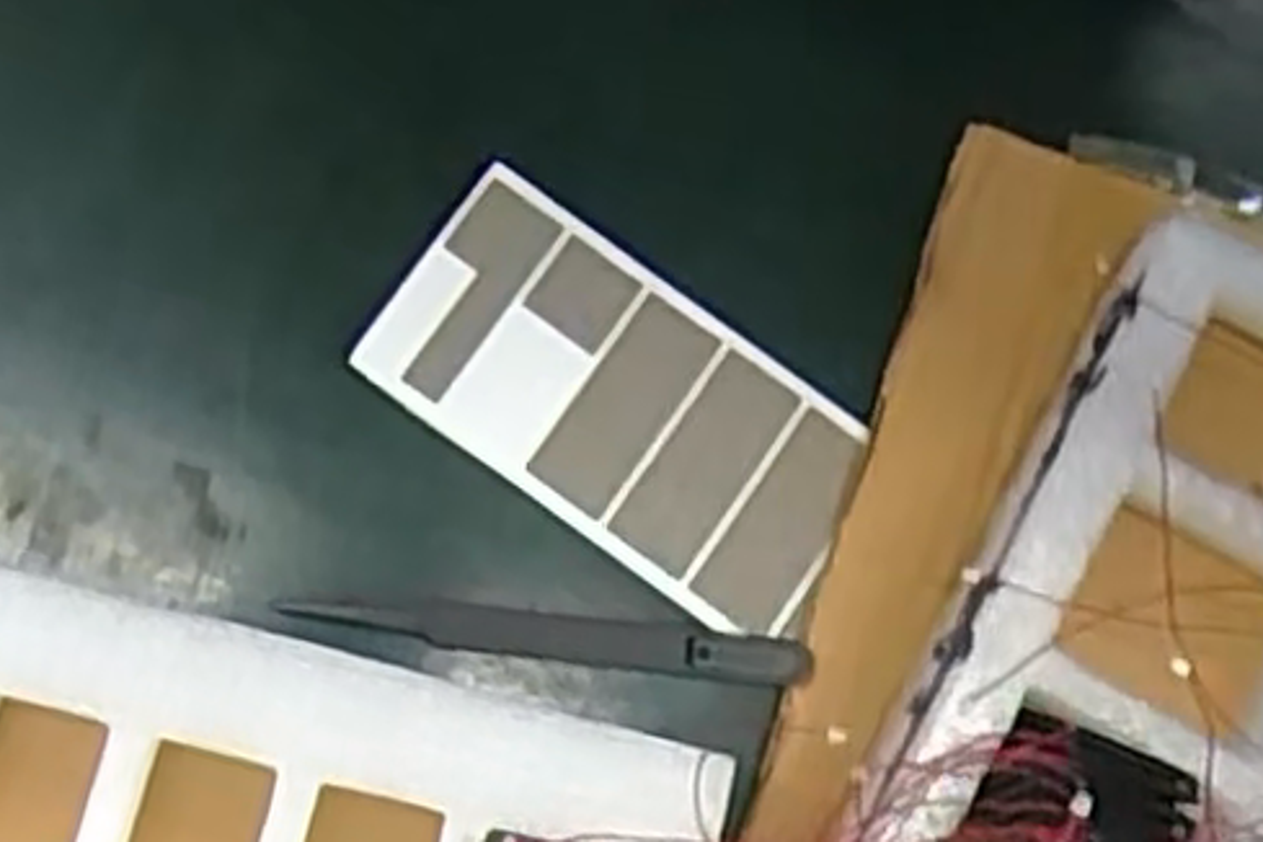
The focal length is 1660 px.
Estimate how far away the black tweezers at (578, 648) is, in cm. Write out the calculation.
Edge pixels: (274, 604), (814, 665)
Actual size across the line of sight ~ 11.7 cm
Size in the image = sqrt((814 - 274)**2 + (665 - 604)**2) = 543 px
Depth = focal length * actual size / size in the image = 1660 * 11.7 / 543 = 35.8 cm
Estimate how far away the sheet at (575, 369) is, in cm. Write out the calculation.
Edge pixels: (415, 261), (826, 558)
Actual size across the line of sight ~ 11.2 cm
Size in the image = sqrt((826 - 415)**2 + (558 - 261)**2) = 507 px
Depth = focal length * actual size / size in the image = 1660 * 11.2 / 507 = 36.7 cm
